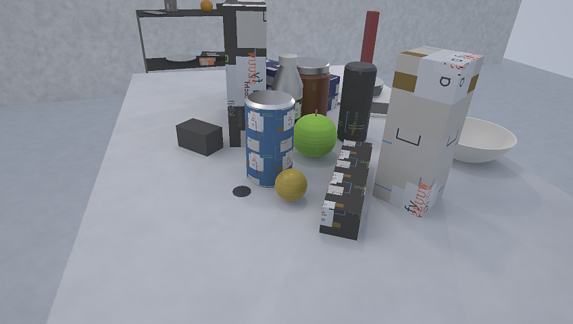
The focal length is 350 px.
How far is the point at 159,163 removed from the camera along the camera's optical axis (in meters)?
0.54

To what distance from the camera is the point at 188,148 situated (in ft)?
1.90

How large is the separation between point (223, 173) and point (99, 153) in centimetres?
222.8

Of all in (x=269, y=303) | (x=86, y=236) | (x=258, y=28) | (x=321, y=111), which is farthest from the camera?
(x=321, y=111)

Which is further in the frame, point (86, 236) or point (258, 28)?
point (258, 28)

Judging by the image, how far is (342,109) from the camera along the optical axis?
23.63 inches

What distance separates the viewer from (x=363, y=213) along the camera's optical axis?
448mm

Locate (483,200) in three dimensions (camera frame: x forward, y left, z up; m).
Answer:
(0.483, -0.270, -0.052)

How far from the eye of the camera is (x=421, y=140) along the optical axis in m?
0.41

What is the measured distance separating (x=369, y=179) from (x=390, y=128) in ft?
0.38

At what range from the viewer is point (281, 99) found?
1.481 feet

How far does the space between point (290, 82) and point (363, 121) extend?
5.66 inches

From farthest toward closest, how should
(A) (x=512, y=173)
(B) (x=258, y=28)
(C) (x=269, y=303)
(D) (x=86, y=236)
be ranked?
(A) (x=512, y=173)
(B) (x=258, y=28)
(D) (x=86, y=236)
(C) (x=269, y=303)

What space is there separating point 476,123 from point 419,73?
315mm

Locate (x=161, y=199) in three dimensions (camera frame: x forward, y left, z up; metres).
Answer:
(0.461, 0.163, -0.049)

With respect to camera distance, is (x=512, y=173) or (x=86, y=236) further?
(x=512, y=173)

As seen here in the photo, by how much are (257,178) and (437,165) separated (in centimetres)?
22.9

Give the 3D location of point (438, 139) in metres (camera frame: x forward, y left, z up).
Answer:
(0.392, -0.169, 0.025)

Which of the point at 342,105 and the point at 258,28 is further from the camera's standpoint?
the point at 342,105

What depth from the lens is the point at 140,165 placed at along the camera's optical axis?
0.53m

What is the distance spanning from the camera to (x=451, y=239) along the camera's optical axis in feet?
1.34

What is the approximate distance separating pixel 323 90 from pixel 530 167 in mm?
2429

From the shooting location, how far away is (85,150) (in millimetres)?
2433
